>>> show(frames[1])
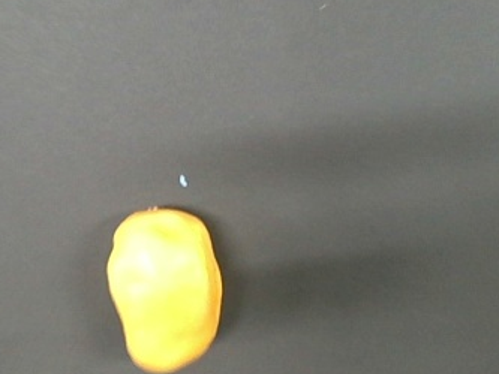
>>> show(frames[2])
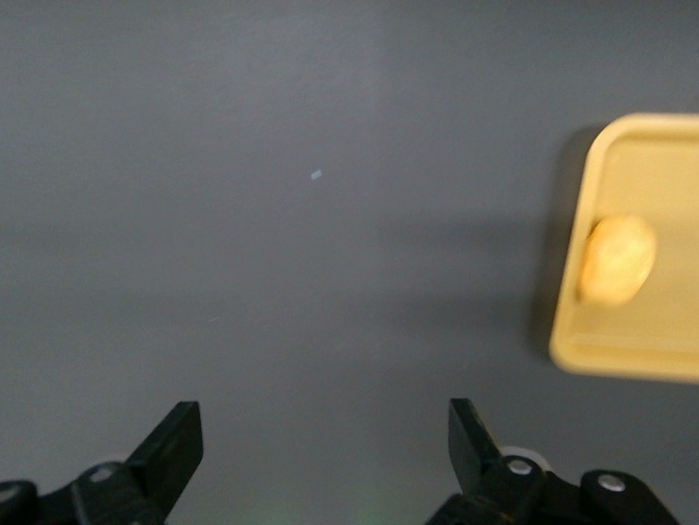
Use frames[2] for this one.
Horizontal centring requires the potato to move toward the left.
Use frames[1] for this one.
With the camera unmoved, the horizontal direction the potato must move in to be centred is right.
